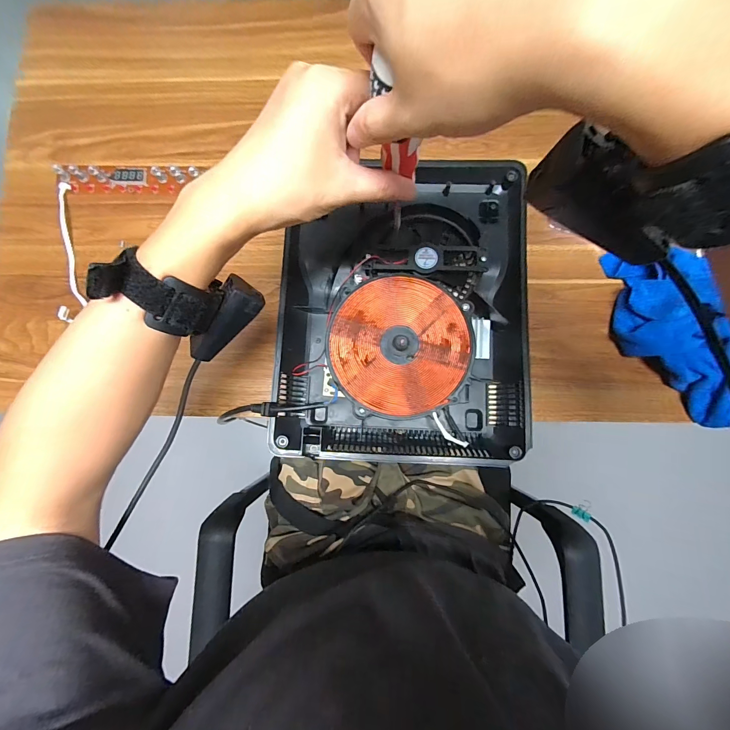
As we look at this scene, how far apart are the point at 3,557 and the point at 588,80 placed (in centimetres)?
35.4

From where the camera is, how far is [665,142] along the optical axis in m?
0.109

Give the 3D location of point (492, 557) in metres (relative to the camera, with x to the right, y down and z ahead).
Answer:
(0.187, 0.284, 0.498)

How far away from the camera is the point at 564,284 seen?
1.437ft

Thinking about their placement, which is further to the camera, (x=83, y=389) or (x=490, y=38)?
(x=83, y=389)

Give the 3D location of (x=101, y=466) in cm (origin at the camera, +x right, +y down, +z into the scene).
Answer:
(-18.3, 7.1, 23.3)

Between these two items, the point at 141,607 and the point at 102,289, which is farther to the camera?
the point at 141,607

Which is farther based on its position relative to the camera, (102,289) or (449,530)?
(449,530)

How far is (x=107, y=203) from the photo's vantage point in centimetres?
46.9

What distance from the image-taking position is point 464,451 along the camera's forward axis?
369mm

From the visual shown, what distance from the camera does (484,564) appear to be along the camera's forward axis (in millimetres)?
477

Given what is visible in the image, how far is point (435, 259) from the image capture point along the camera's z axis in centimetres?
39.8

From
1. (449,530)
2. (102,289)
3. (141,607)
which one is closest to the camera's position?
(102,289)

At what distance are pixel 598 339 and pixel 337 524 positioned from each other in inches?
16.46

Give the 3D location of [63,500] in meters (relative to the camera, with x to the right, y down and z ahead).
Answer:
(-0.194, 0.088, 0.215)

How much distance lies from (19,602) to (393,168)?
34.5cm

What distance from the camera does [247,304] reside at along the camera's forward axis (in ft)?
0.878

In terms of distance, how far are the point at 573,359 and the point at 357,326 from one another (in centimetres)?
26.6

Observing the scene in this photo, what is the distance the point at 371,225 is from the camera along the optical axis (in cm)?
42.5

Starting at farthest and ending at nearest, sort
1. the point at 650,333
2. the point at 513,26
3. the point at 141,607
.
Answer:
1. the point at 650,333
2. the point at 141,607
3. the point at 513,26

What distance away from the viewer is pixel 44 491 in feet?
0.685

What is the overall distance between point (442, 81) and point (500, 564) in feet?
1.908

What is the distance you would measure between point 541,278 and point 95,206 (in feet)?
1.951
